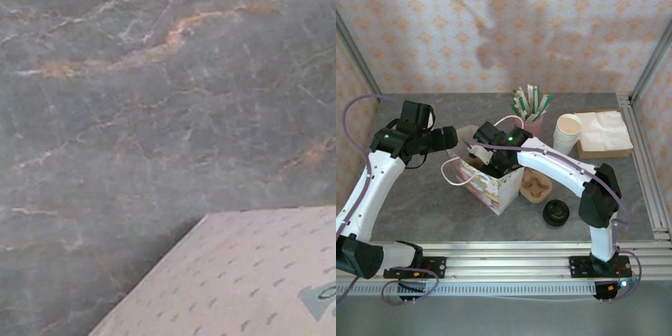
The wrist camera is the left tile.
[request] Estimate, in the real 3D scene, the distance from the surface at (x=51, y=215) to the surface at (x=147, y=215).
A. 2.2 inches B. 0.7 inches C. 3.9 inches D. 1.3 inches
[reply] A
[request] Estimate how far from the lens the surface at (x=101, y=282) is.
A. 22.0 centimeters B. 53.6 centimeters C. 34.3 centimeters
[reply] C
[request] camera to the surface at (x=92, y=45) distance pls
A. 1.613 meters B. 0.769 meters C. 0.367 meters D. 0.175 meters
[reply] C
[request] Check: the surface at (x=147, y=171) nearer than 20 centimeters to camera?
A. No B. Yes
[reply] A
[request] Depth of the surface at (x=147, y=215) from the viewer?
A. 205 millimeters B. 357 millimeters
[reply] B
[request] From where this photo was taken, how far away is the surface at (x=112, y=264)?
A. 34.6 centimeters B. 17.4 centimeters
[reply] A
